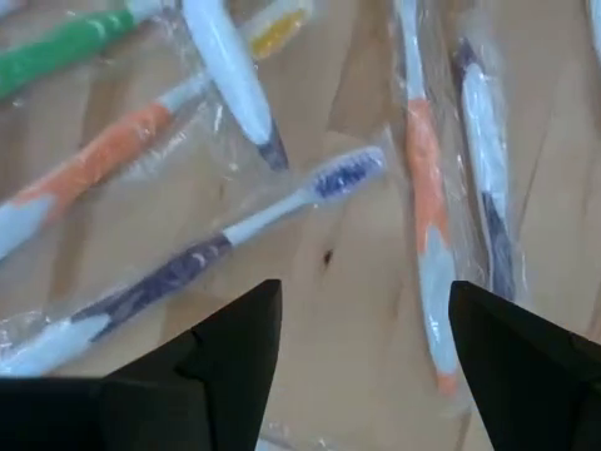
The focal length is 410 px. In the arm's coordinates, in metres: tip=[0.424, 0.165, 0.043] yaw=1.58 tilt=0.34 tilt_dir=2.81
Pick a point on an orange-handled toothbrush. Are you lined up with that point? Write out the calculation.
Orange-handled toothbrush: at (426, 201)
Spot straight below the gripper: (338, 269)
Error right in the picture ≈ 0.035 m
Error up in the picture ≈ 0.028 m
Picture right, in the arm's axes = (cos(yaw), sin(yaw)) = (cos(1.58), sin(1.58)) = (-0.009, 1.000)
Picture up, in the arm's axes = (-sin(yaw), cos(yaw)) = (-1.000, -0.009)
Move = error right · picture right + error up · picture up = 0.035 · (-0.009, 1.000) + 0.028 · (-1.000, -0.009) = (-0.028, 0.035) m
New position = tip + move = (0.424, 0.165) + (-0.028, 0.035) = (0.396, 0.200) m
Length of the move = √((-0.028)² + 0.035²) = 0.045 m
Lined up (within 0.02 m)? 0.045 ≥ 0.02, so no
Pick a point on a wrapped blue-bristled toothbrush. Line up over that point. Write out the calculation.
Wrapped blue-bristled toothbrush: at (177, 258)
Spot straight below the gripper: (338, 269)
Error right in the picture ≈ -0.062 m
Error up in the picture ≈ 0.005 m
Picture right, in the arm's axes = (cos(yaw), sin(yaw)) = (cos(1.58), sin(1.58)) = (-0.009, 1.000)
Picture up, in the arm's axes = (-sin(yaw), cos(yaw)) = (-1.000, -0.009)
Move = error right · picture right + error up · picture up = -0.062 · (-0.009, 1.000) + 0.005 · (-1.000, -0.009) = (-0.004, -0.062) m
New position = tip + move = (0.424, 0.165) + (-0.004, -0.062) = (0.420, 0.103) m
Length of the move = √((-0.004)² + (-0.062)²) = 0.062 m
Lined up to begin with (within 0.02 m)? 0.062 ≥ 0.02, so no
